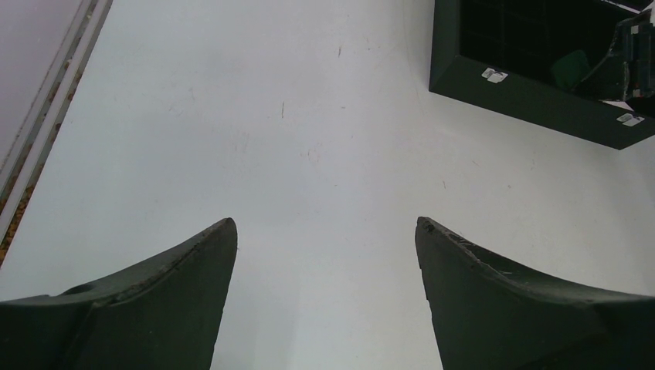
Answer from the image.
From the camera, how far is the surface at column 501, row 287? 7.6 cm
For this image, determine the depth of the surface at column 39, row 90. 40.4 cm
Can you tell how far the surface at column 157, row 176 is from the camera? 37.5 cm
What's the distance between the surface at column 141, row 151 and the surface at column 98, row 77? 11.7 cm
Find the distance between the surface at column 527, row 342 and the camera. 6.6 cm
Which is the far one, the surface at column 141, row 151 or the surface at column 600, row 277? The surface at column 600, row 277
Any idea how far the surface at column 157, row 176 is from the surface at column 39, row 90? 19.6 cm
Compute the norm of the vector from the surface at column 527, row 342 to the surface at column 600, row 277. 51.5 cm
